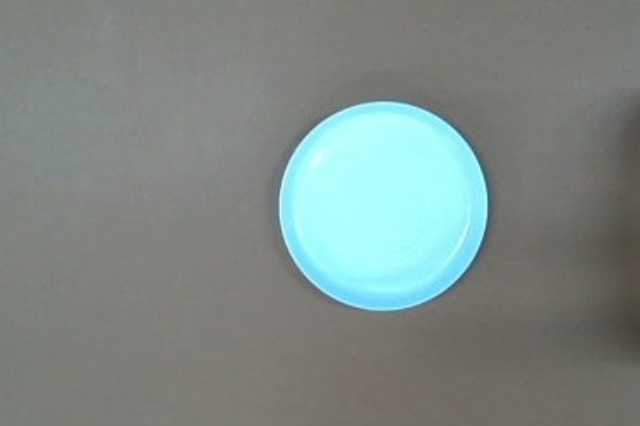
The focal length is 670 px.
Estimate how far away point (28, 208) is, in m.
0.607
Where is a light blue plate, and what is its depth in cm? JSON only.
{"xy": [385, 208], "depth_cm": 60.0}
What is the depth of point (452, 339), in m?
0.623
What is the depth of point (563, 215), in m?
0.610
